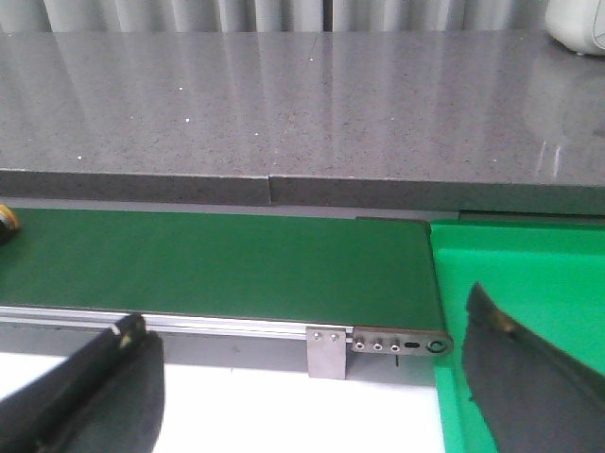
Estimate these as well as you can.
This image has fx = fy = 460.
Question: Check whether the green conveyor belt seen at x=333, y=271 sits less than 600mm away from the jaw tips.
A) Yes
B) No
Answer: A

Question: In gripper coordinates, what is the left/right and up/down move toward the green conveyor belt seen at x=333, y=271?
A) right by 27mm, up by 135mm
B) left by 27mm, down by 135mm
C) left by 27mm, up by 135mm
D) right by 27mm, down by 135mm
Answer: D

